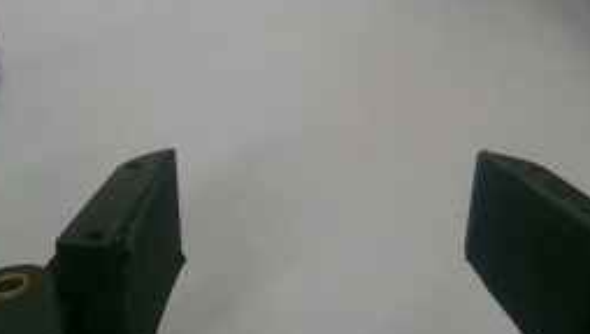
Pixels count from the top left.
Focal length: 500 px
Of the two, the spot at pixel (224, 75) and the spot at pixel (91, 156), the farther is the spot at pixel (224, 75).
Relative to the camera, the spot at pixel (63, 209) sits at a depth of 147 mm.
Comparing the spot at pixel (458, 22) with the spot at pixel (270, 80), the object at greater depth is the spot at pixel (458, 22).
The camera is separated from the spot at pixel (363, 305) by 169 mm.
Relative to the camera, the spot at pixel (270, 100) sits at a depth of 198 mm.
